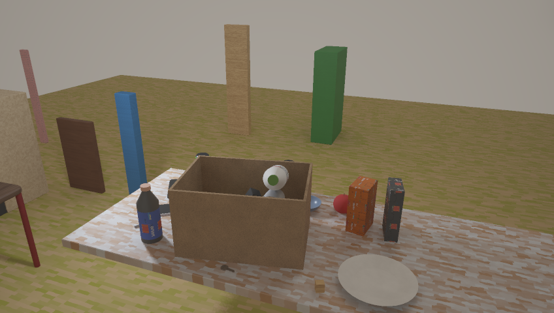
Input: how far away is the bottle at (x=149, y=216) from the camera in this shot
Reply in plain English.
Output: The bottle at (x=149, y=216) appears at a camera distance of 120.1 cm.
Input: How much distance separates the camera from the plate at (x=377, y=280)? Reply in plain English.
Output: The photo places the plate at (x=377, y=280) at a depth of 108.3 cm.
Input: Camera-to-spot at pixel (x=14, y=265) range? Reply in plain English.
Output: The camera depth at the spot at pixel (x=14, y=265) is 209.3 cm.
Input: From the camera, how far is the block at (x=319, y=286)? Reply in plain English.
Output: The depth of the block at (x=319, y=286) is 103.2 cm.
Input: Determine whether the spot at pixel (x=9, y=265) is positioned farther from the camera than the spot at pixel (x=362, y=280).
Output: Yes.
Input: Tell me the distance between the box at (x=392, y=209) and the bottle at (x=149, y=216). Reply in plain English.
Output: The direct distance between the box at (x=392, y=209) and the bottle at (x=149, y=216) works out to 73.8 cm.
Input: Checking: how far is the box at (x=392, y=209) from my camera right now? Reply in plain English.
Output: Along the camera's viewing axis, the box at (x=392, y=209) is 121.4 cm out.
